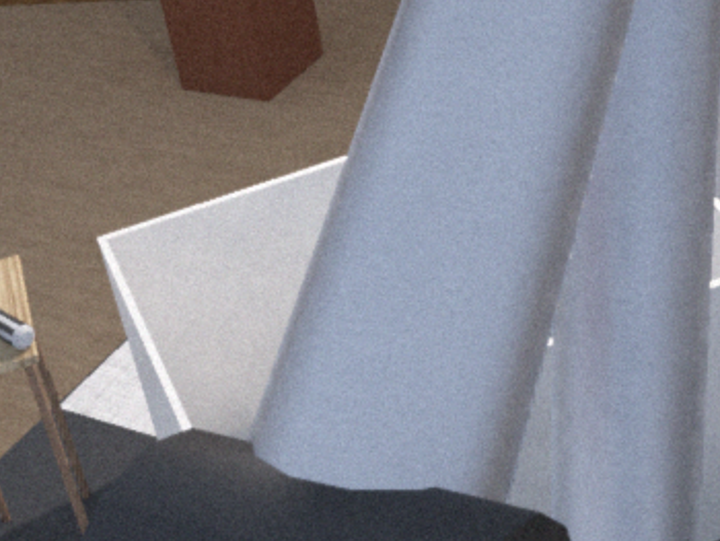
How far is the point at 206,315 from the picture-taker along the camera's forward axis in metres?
1.223

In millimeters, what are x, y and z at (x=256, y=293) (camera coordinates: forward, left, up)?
(1229, 83, -18)

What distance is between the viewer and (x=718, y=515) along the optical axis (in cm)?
109.9

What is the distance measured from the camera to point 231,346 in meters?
1.246

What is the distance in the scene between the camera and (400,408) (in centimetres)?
40.0

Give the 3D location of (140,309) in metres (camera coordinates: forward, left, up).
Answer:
(1.199, 0.171, -0.031)

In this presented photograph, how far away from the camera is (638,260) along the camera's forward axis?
0.695 m

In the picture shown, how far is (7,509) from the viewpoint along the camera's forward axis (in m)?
1.240

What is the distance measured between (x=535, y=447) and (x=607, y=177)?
357 mm

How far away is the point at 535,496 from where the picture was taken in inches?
40.46

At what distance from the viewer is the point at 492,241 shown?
1.404ft

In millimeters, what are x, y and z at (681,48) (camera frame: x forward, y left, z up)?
(661, -136, 94)

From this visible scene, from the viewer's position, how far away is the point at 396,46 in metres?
0.479
